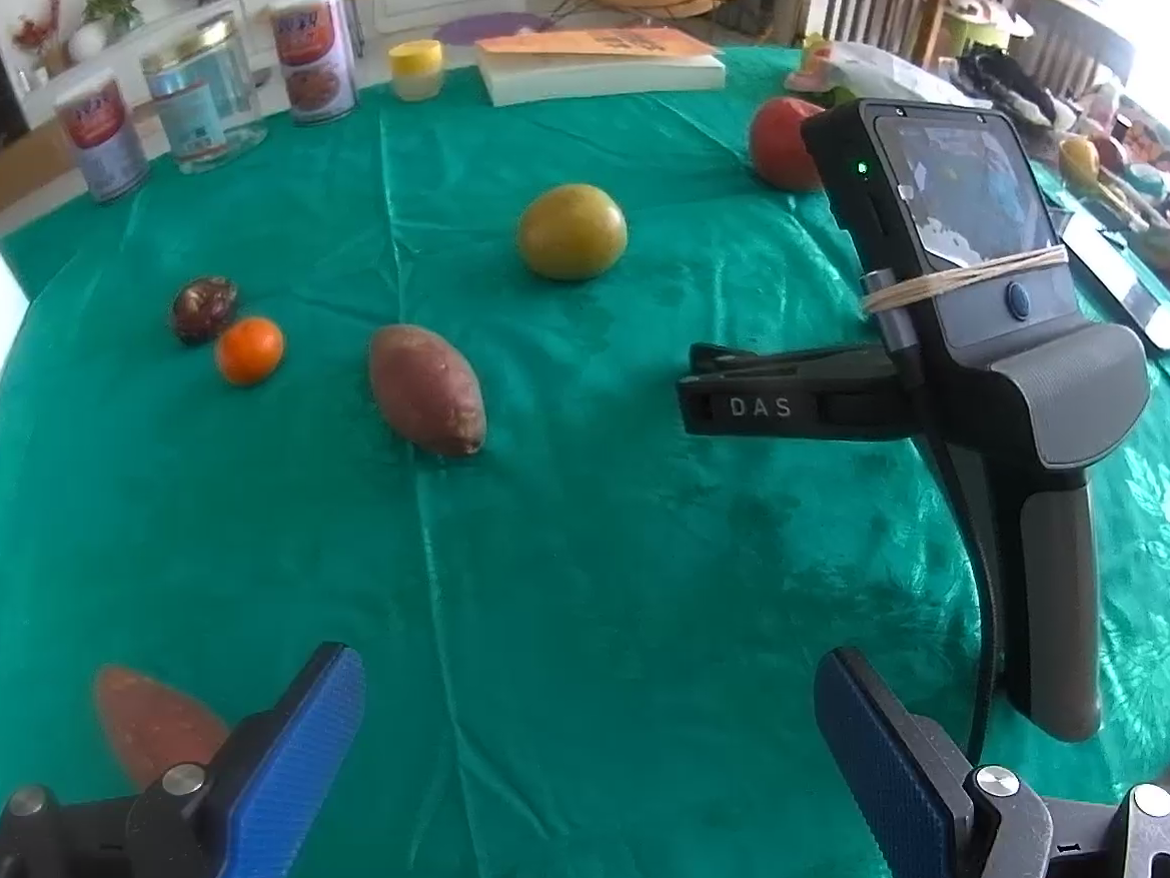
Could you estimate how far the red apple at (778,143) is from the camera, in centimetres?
34 centimetres.
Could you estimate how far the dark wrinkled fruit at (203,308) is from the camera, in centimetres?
28 centimetres.
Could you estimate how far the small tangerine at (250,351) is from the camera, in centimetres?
26 centimetres.
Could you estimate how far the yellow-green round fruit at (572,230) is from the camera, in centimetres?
28 centimetres.
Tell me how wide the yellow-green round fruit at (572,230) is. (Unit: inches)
2 inches.
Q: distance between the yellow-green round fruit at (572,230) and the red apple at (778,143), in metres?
0.17 metres.
